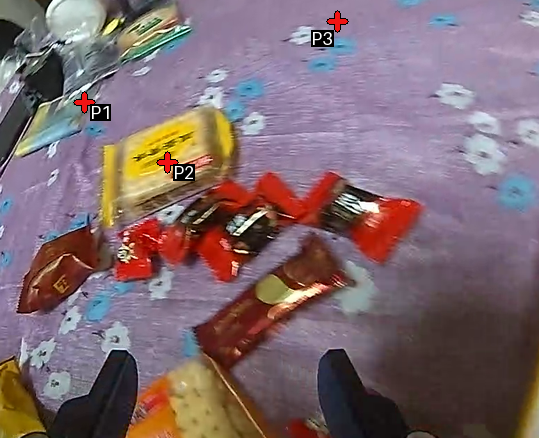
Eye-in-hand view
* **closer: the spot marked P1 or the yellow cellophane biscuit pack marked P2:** the yellow cellophane biscuit pack marked P2
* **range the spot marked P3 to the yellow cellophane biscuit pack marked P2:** 19 centimeters
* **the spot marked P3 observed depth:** 33 centimeters
